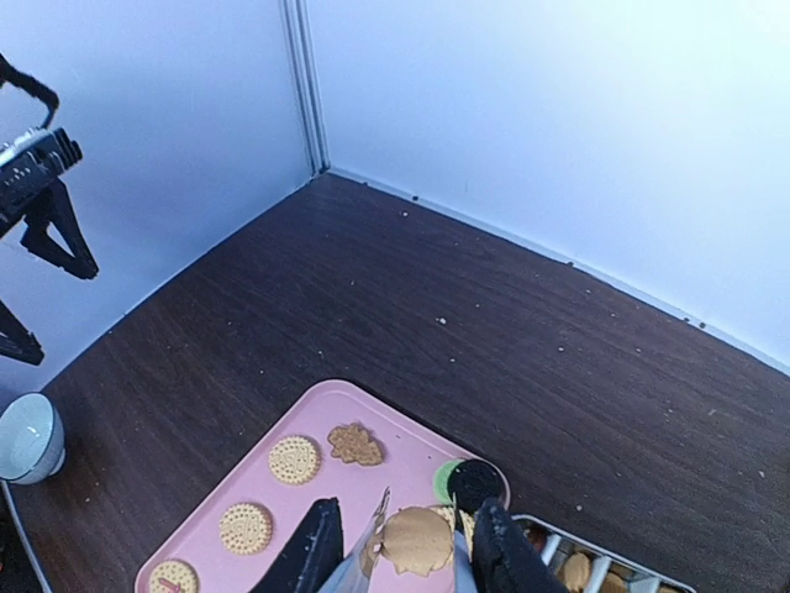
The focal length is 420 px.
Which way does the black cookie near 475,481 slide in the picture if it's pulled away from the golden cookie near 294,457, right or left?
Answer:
right
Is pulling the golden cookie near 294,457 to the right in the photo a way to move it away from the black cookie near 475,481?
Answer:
no
